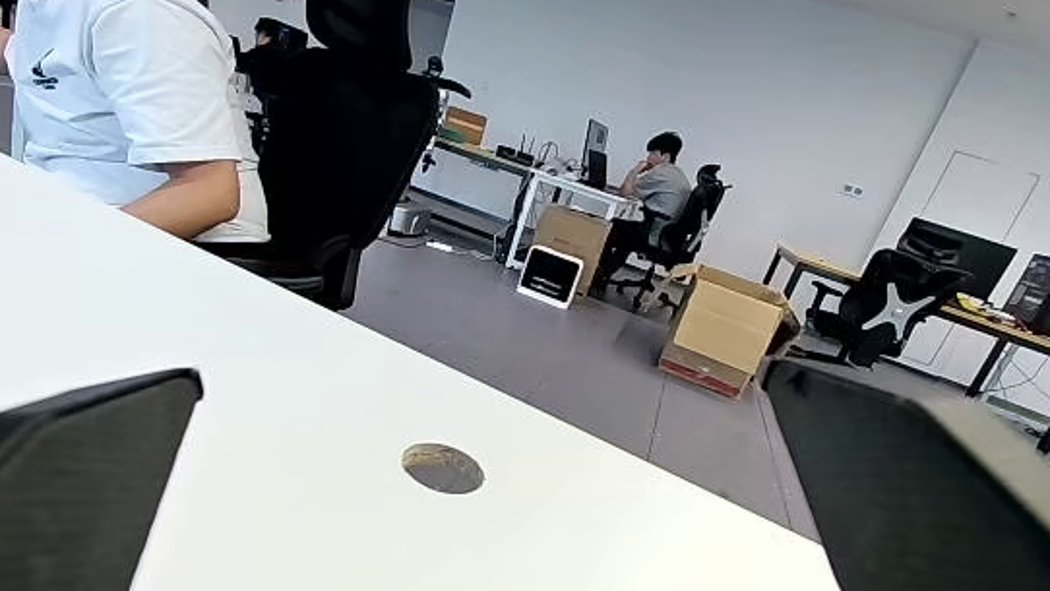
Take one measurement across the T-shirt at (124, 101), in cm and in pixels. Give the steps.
Actual size ≈ 32.8 cm
Edges: (20, 123), (231, 80)
Size in the image = √((231 - 20)² + (123 - 80)²) = 215 px
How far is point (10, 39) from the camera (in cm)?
94.8
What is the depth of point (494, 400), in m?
0.448
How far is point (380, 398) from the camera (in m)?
0.410
